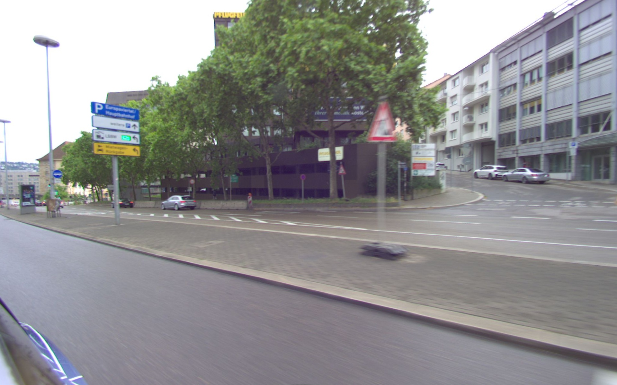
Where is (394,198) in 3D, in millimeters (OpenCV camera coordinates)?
(6384, 505, 22569)

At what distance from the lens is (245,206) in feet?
96.2

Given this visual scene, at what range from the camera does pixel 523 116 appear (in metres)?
37.9

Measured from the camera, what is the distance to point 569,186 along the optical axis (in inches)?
1066

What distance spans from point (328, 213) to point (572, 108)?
28.4 m

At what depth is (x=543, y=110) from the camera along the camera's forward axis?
1364 inches

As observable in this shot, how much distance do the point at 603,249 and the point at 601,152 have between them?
33377 millimetres

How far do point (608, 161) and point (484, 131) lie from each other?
560 inches

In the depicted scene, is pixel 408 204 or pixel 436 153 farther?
pixel 436 153

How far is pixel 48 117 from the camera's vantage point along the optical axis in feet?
71.7

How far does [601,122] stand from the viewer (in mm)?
31022

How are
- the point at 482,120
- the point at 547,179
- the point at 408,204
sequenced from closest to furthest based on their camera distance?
the point at 408,204
the point at 547,179
the point at 482,120

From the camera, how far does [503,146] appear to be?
4234 centimetres

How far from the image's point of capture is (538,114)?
35.7 metres

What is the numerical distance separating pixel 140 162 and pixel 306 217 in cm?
3870

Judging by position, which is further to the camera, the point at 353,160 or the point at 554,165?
the point at 554,165

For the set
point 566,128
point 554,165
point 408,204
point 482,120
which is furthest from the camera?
point 482,120

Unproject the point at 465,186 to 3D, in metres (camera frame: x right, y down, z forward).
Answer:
(15.62, -0.49, 30.87)

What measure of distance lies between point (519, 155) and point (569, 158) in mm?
5577

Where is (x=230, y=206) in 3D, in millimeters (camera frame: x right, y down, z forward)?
(-6944, 1421, 30519)

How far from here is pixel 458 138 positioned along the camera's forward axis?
51.0 meters

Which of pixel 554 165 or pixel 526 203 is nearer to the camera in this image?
pixel 526 203

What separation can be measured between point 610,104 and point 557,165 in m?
8.46
